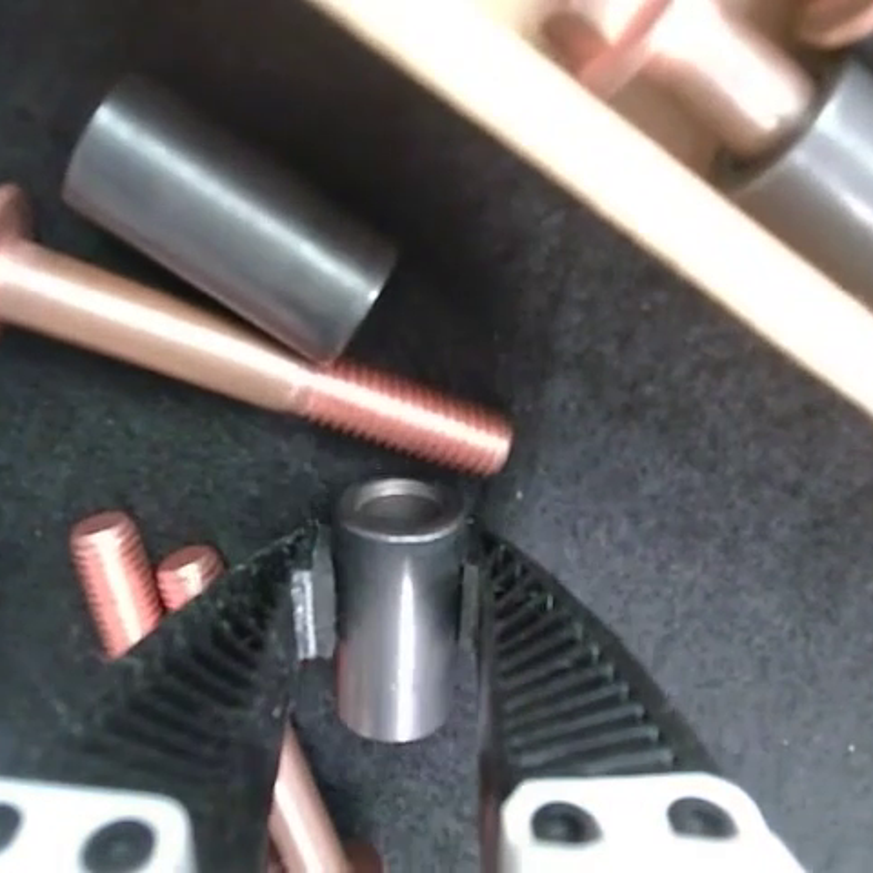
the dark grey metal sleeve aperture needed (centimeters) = 1.8
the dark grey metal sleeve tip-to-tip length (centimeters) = 3.8
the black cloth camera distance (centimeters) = 12.8
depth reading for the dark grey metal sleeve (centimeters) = 11.2
